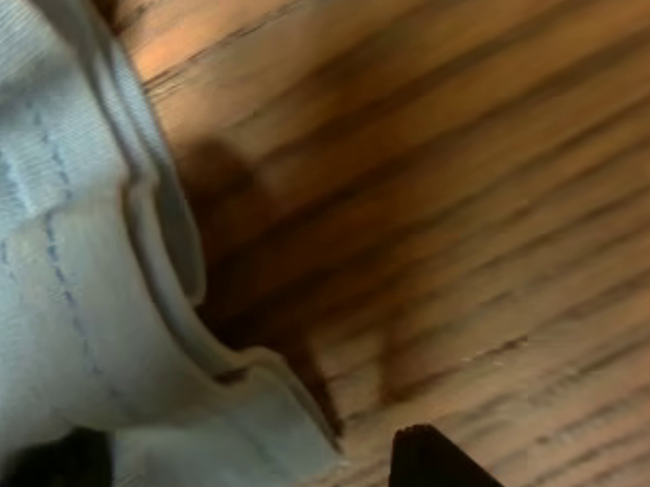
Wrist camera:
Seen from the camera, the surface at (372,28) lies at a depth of 4 inches.
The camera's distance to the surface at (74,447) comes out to 3 inches.
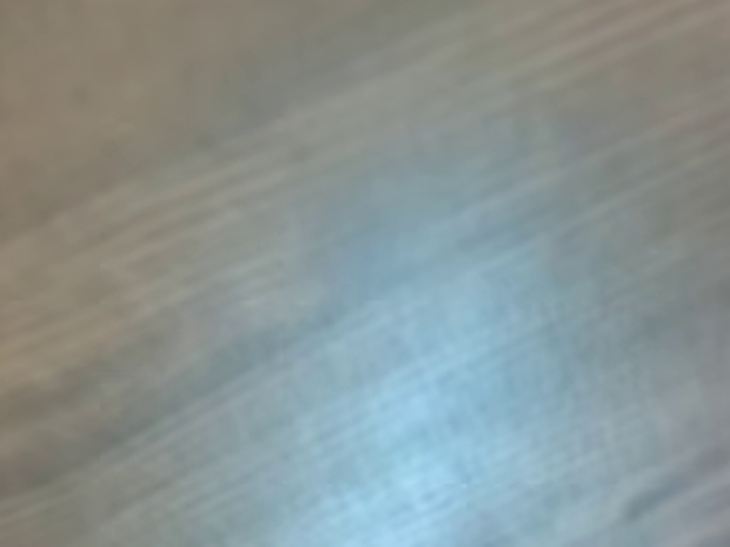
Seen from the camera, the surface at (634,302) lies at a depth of 12 inches.
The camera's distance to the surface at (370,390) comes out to 12 inches.
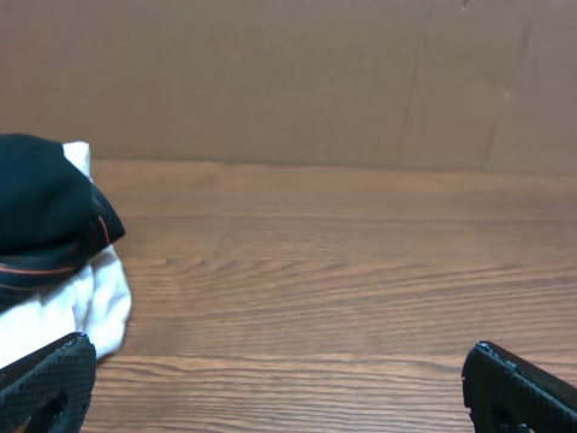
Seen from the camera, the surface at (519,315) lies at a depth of 14 inches.
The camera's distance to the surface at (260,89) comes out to 22 inches.
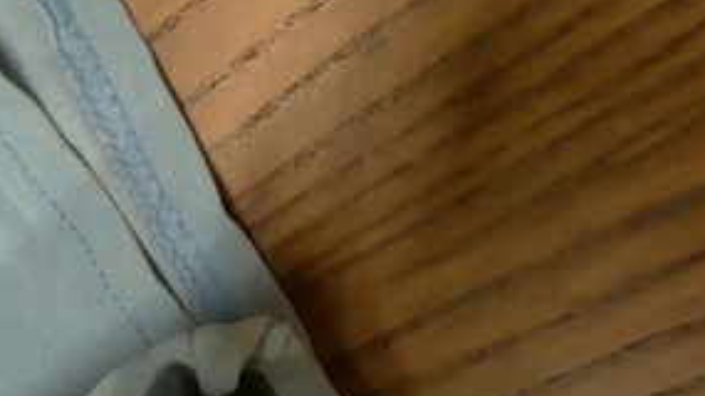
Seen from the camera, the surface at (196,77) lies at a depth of 5 inches.
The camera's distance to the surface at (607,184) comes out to 5 inches.
